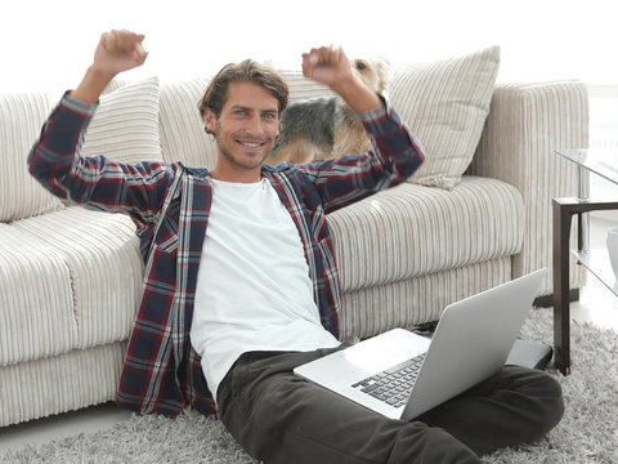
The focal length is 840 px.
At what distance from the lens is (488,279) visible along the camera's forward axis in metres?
2.44

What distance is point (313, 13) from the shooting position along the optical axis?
3.54 m

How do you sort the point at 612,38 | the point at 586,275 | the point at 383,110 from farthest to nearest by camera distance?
the point at 612,38, the point at 586,275, the point at 383,110

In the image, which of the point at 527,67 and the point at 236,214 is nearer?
the point at 236,214

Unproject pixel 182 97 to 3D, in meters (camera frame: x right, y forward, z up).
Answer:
(-0.37, 2.45, 0.39)

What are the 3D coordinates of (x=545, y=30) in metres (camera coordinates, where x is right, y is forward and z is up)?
(1.07, 3.86, 0.91)

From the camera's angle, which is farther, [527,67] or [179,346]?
[527,67]

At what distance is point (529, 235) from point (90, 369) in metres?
1.33

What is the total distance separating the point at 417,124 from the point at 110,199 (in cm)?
112

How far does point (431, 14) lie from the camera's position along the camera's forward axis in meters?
3.81

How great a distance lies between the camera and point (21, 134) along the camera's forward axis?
2213mm

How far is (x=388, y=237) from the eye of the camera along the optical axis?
7.12 ft

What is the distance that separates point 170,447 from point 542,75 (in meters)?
2.84

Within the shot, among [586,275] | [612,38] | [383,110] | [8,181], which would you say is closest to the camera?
[383,110]

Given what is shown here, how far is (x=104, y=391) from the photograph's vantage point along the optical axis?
6.12 feet

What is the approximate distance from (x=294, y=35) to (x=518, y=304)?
2.20 metres

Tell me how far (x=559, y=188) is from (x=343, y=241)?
2.61 feet

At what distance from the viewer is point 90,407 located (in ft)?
6.33

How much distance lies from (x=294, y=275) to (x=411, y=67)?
1.07 m

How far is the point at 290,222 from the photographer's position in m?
1.81

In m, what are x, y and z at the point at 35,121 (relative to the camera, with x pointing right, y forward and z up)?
(-0.74, 2.24, 0.30)

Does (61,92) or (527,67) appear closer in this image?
(61,92)

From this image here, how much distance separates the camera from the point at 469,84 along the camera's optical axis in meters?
2.44
